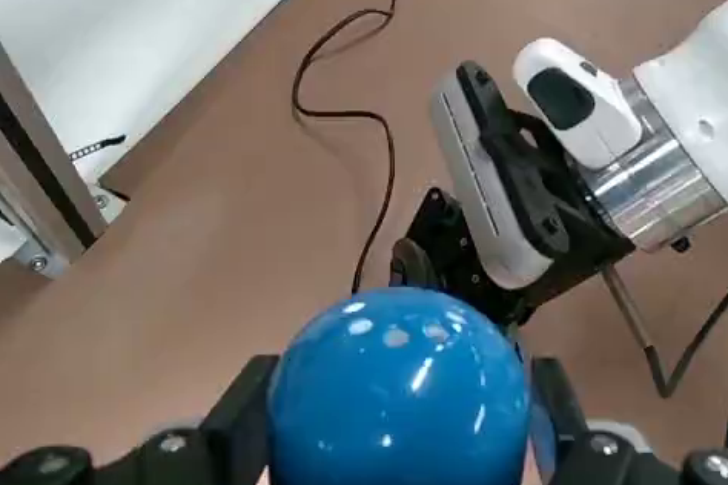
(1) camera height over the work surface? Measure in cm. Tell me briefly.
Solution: It's 43.5 centimetres up.
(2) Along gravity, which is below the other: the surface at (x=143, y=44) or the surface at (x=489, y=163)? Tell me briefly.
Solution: It's the surface at (x=143, y=44).
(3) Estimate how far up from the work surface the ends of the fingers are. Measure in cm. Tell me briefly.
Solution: I'd estimate 27.7 centimetres.
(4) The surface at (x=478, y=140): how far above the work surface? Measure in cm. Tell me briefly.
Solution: It's 22.2 centimetres up.
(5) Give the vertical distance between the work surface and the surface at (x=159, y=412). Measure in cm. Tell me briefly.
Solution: It's 0.0 centimetres up.
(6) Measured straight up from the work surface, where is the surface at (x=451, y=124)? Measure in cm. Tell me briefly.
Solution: Its height is 21.1 centimetres.
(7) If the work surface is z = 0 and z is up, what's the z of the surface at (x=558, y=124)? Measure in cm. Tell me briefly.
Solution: It's 22.6 centimetres up.
